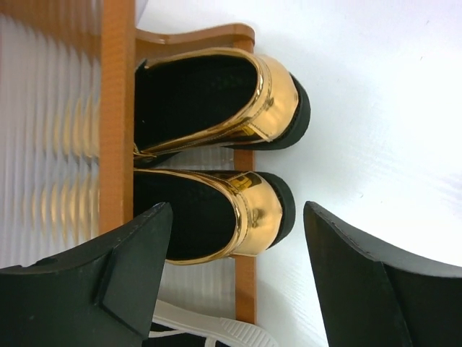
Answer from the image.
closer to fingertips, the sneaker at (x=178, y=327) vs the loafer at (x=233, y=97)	the loafer
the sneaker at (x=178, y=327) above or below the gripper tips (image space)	below
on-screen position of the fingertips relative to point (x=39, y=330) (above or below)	above
